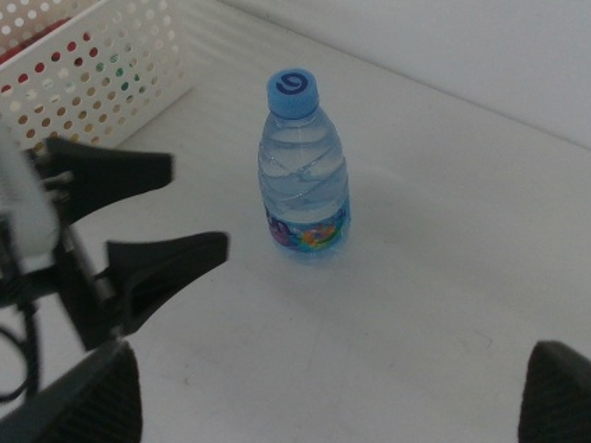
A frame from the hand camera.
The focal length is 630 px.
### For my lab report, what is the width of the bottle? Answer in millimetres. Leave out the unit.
59

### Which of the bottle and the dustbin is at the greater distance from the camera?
dustbin

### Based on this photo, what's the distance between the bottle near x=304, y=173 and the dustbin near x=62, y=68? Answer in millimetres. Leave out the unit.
222

